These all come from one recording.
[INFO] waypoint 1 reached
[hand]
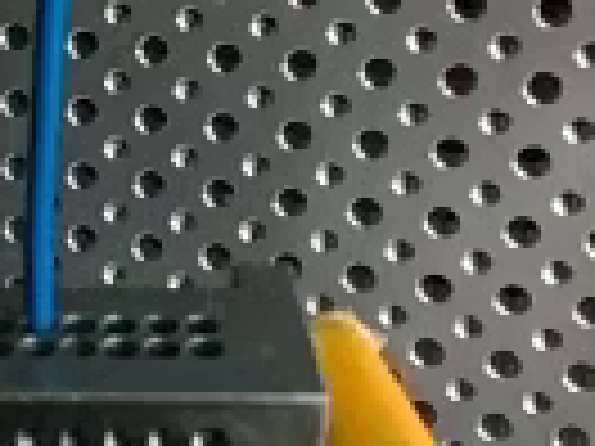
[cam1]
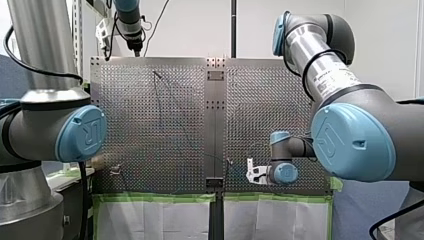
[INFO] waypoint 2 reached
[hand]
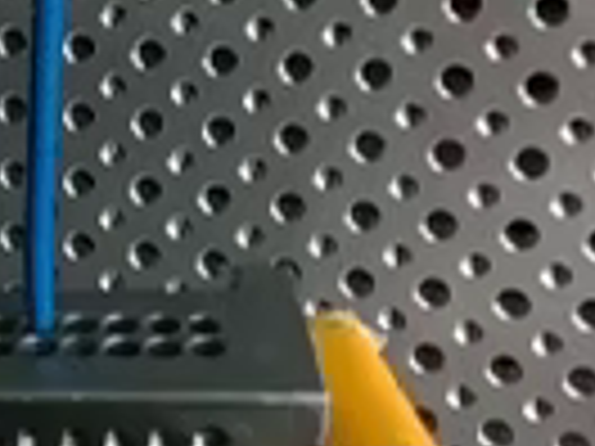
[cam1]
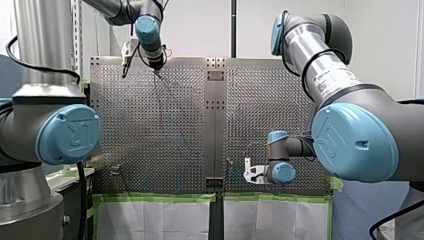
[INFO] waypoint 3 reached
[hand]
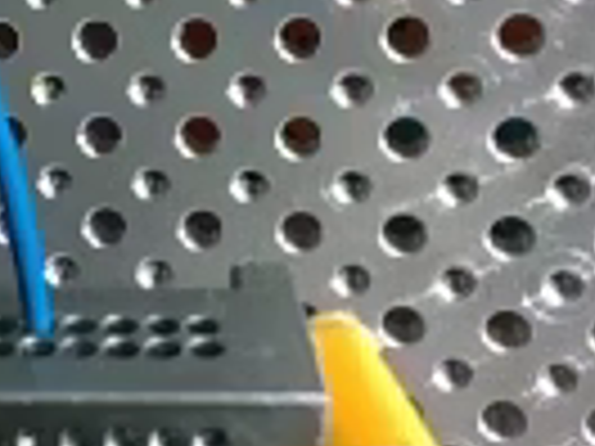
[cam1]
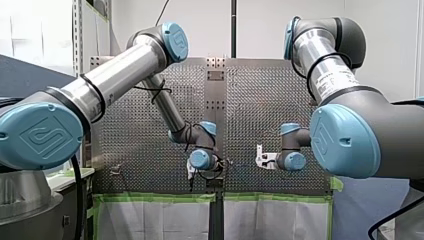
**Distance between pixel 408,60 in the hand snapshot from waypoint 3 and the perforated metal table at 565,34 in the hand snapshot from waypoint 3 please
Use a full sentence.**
As the crow flies, pixel 408,60 in the hand snapshot from waypoint 3 to the perforated metal table at 565,34 in the hand snapshot from waypoint 3 is 29 millimeters.

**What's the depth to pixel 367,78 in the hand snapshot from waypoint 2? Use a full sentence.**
From where the picture was taken, pixel 367,78 in the hand snapshot from waypoint 2 is about 364 millimeters away.

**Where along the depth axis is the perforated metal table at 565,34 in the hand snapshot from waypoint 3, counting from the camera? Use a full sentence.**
From the lens, the perforated metal table at 565,34 in the hand snapshot from waypoint 3 is about 264 millimeters away.

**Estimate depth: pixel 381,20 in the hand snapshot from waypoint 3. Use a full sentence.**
The depth of pixel 381,20 in the hand snapshot from waypoint 3 is 264 millimeters.

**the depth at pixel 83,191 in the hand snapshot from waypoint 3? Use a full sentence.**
From where the picture was taken, pixel 83,191 in the hand snapshot from waypoint 3 is about 279 millimeters away.

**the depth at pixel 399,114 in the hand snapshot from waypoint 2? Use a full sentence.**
The distance from the camera to pixel 399,114 in the hand snapshot from waypoint 2 is 364 millimeters.

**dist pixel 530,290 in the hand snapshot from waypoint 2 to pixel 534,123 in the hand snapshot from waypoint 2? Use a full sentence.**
The real-world distance between pixel 530,290 in the hand snapshot from waypoint 2 and pixel 534,123 in the hand snapshot from waypoint 2 is approximately 47 millimeters.

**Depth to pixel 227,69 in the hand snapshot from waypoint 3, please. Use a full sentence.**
The camera is separated from pixel 227,69 in the hand snapshot from waypoint 3 by 268 millimeters.

